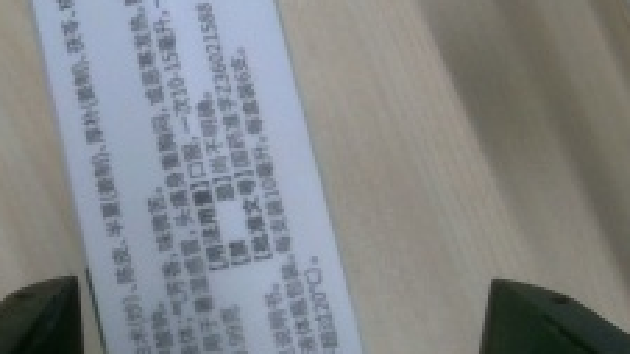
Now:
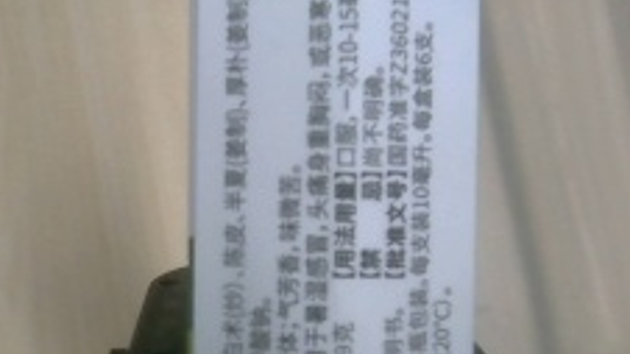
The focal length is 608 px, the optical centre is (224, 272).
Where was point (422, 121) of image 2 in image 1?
moved
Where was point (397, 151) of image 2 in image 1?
moved
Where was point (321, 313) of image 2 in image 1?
moved
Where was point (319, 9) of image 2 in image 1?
moved
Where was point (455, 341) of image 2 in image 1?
moved
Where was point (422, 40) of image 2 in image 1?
moved
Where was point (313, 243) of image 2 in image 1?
moved
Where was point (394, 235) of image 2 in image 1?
moved
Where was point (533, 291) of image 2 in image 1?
out of view
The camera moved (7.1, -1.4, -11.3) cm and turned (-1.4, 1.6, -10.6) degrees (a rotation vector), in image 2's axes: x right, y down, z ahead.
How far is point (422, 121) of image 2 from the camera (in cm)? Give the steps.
In image 1: it moved, so can't triangulate
Depth ≈ 6.5 cm
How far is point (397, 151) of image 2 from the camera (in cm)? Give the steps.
In image 1: it moved, so can't triangulate
Depth ≈ 6.5 cm
